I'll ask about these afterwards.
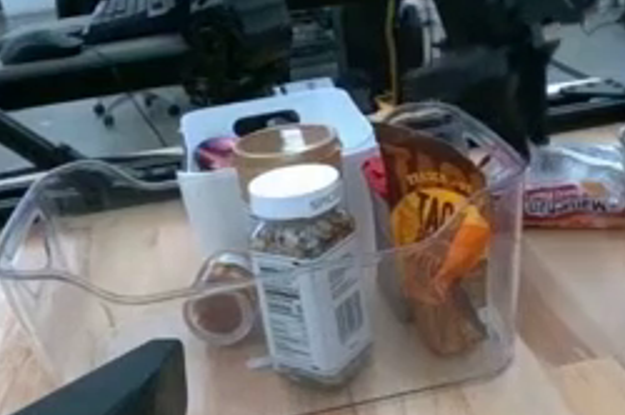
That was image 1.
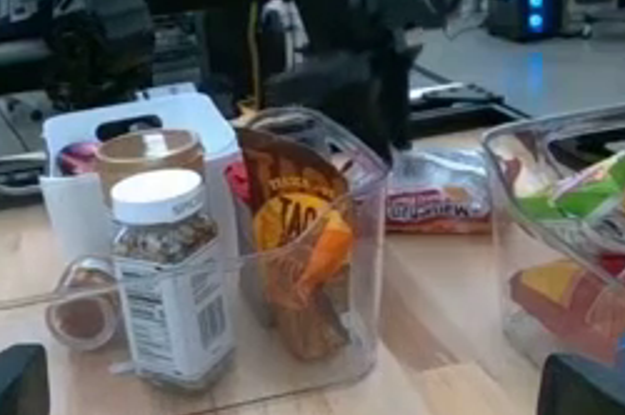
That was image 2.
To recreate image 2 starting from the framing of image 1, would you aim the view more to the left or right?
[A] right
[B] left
A
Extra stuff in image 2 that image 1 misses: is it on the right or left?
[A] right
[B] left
A
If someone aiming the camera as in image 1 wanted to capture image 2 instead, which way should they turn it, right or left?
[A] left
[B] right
B
